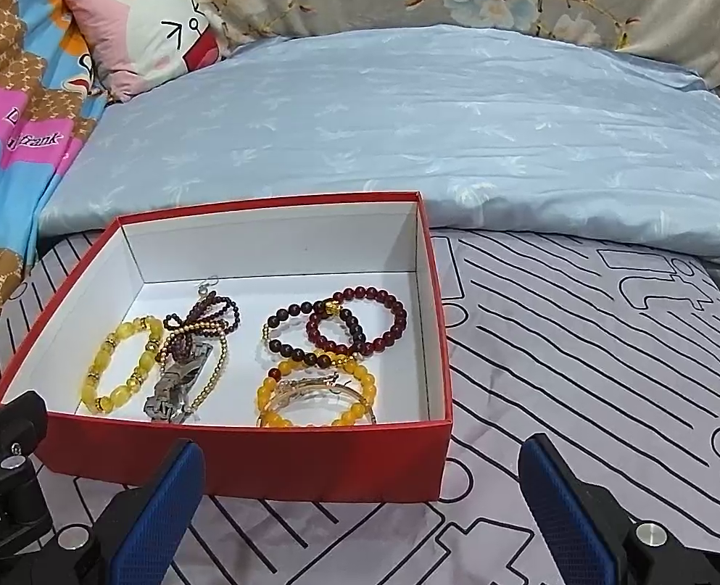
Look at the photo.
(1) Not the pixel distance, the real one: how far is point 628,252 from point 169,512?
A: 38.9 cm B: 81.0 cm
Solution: A: 38.9 cm
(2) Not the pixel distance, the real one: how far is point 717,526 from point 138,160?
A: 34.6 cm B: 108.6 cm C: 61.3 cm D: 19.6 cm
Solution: C: 61.3 cm
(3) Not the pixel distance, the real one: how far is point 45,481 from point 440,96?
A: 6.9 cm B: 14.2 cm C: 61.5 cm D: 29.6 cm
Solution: C: 61.5 cm
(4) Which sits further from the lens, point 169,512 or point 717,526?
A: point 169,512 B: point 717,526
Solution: B: point 717,526
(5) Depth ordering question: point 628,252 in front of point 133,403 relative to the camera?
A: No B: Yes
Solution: A: No
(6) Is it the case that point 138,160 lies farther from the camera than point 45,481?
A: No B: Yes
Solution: B: Yes
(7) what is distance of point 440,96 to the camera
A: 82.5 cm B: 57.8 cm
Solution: B: 57.8 cm
